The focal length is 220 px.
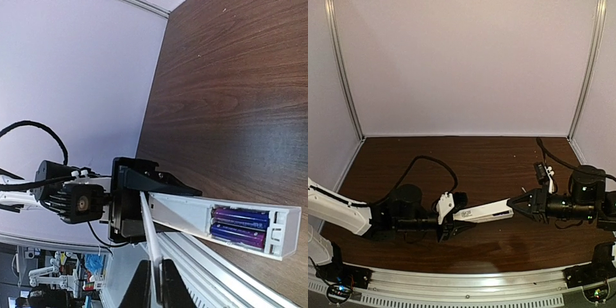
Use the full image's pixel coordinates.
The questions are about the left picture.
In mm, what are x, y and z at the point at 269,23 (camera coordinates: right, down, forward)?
(213, -239, 311)

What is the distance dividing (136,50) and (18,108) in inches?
19.18

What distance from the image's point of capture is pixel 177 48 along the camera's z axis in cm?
63.3

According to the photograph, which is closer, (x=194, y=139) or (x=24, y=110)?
(x=194, y=139)

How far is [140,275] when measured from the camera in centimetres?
7.6

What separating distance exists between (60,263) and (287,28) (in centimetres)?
155.2

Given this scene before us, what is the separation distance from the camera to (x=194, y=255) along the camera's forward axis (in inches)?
15.30

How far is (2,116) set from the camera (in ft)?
1.997

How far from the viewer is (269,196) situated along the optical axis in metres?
0.278

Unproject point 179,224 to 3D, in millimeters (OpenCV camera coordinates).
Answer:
(21, 58, 174)

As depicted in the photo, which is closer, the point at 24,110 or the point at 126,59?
the point at 24,110

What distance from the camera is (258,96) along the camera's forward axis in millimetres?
328

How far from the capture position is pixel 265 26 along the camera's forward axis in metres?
0.321

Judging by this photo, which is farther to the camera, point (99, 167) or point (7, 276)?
point (7, 276)

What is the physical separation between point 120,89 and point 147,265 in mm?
750

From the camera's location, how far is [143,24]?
78.3cm

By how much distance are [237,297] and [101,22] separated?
914 mm

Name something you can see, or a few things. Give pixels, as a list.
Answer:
- white cover strip (147, 237)
